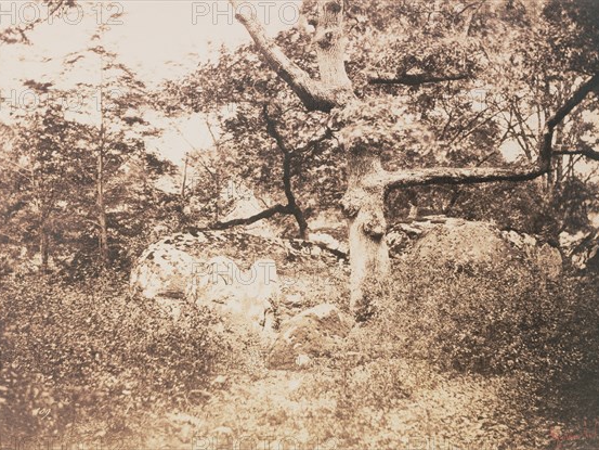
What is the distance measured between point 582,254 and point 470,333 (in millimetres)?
1547

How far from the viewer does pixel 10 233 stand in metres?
4.74

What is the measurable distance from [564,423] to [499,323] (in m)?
1.03

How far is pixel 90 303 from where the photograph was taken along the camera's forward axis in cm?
472

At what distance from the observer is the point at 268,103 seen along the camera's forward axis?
520 centimetres

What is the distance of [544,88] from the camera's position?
204 inches

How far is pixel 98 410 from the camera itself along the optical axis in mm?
4322

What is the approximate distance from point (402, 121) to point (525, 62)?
154 cm

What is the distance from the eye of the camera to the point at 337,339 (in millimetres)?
4689

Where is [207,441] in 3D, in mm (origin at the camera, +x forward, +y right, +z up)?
(4165, -798, -1877)

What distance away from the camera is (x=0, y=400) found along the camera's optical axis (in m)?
4.46

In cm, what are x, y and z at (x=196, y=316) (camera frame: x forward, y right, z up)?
(470, -101, -89)

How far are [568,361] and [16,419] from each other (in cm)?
519

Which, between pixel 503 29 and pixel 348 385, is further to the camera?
pixel 503 29

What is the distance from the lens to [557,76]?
517 centimetres

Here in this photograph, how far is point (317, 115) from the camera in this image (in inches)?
205

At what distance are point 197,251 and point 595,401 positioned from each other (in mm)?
4133

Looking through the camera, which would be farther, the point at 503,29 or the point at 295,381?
the point at 503,29

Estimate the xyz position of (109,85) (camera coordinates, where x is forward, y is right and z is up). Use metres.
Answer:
(4.99, -1.97, 1.45)

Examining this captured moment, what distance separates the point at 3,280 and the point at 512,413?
4.97 meters
